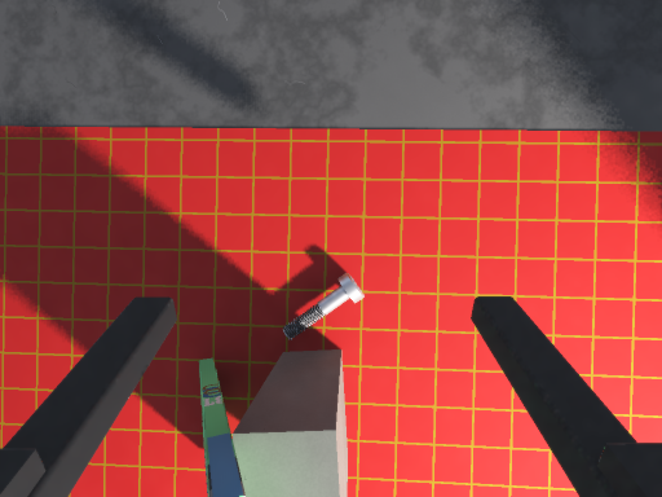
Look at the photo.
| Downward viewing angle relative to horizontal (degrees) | 87 |
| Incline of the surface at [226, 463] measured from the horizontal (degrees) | 90 |
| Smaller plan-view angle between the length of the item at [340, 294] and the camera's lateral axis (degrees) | 36 |
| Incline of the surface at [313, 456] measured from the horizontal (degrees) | 0 |
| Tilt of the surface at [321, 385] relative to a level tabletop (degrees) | 90 |
